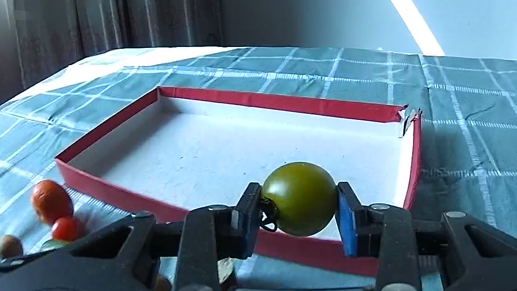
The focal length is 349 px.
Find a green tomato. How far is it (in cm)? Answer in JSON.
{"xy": [299, 199], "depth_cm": 12.8}
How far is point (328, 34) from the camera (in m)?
1.225
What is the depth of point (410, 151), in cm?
30.4
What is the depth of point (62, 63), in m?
0.903
